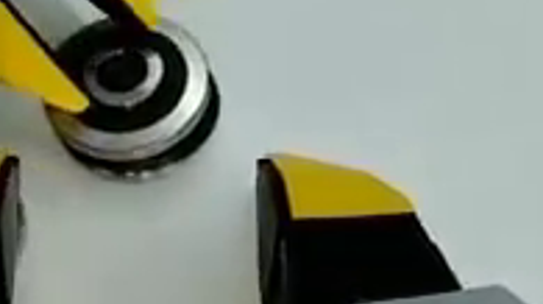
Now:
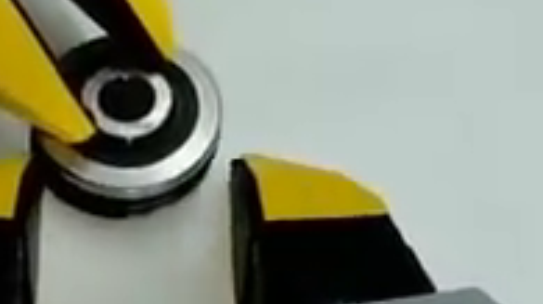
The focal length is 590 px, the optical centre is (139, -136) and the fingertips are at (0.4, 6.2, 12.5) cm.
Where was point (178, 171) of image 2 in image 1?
[174, 128]
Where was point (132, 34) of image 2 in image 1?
[120, 13]
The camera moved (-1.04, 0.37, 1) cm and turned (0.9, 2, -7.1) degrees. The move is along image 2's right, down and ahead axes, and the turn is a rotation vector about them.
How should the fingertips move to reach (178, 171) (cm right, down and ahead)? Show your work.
In image 1: (174, 128)
Lens distortion: noticeable, but triangulation still works here
With the camera's turn undone = (174, 128) rotated by (-0.9, -2, 7.1) degrees = (120, 140)
Shift in x = 120 − 178 = -58 px
Pixels from centre = 120 − 139 = -19 px
Depth = (focal length × move right − pixels from centre × move ahead) / shift = (590 × (-1.04) − (-19) × 1) / (-58) = (-613.6 − (-19)) / (-58) = -594.6 / (-58) = 10.3 cm
Right of the camera ≈ 0.7 cm
Down from the camera ≈ 5.9 cm
Offset = (right, down, depth) − fingertips = (0.7, 5.9, 10.3) − (0.4, 6.2, 12.5) = (0.3, -0.3, -2.2) cm
Would the fingertips close on that exact spot? yes
